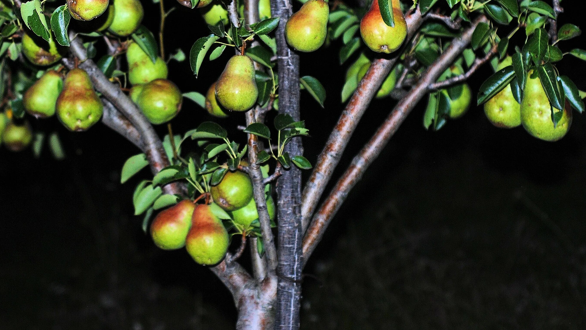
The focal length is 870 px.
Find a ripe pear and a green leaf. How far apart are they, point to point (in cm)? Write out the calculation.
Ripe pear: pixel (542, 112), depth ≈ 119.7 cm
Green leaf: pixel (35, 18), depth ≈ 110.2 cm
Offset across the image ≈ 68.4 cm
Depth offset = 119.7 - 110.2 = 9.5 cm
Straight-line distance = sqrt(offset across the image^2 + depth offset^2) = sqrt(68.4^2 + 9.5^2) = 69.1 cm
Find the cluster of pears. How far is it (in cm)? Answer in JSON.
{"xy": [208, 220], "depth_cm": 120.8}
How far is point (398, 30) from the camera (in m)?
1.123
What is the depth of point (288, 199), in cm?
120.1
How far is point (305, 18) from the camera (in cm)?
114.0
